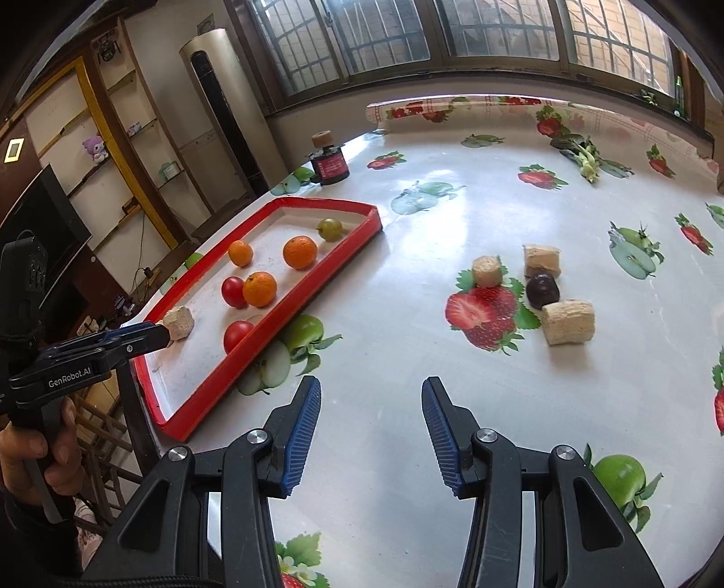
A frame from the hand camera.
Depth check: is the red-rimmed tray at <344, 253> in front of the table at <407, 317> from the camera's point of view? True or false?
False.
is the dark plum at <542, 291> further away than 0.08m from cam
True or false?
True.
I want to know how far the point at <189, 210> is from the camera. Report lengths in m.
1.692m.
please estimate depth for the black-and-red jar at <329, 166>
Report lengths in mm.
419mm.
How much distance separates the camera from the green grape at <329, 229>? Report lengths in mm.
296mm.
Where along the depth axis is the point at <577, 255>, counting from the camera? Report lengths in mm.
205mm.
